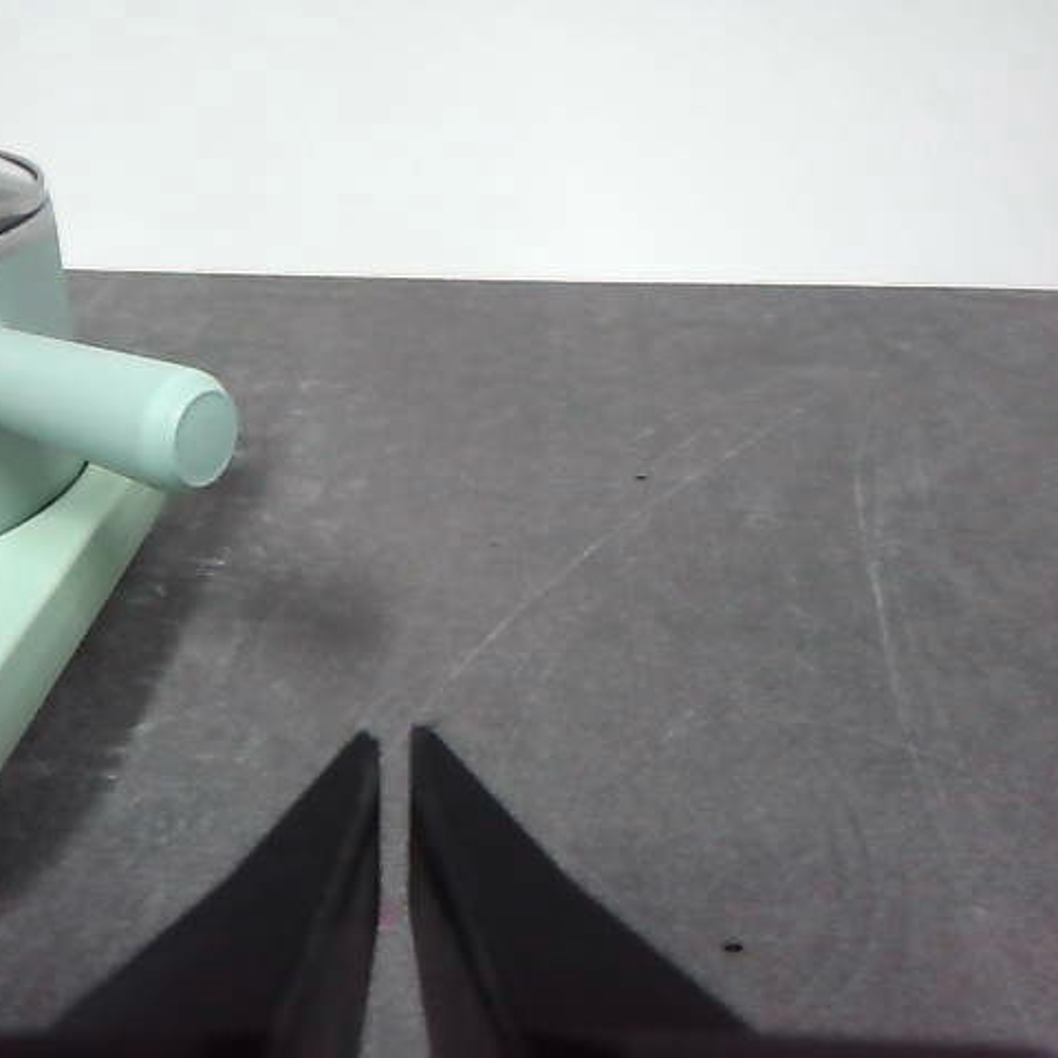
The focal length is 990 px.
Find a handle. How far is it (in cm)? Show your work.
Location: (155, 419)
Endpoints: (73, 450), (98, 349)
Span in the image = sqrt((98 - 73)^2 + (450 - 349)^2) = 104 px
Actual span ≈ 2.7 cm
Depth = focal length * actual span / span in the image = 990 * 2.7 / 104 = 25.7 cm
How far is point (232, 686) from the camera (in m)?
0.34
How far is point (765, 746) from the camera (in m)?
0.31
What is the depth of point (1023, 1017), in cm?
23.2
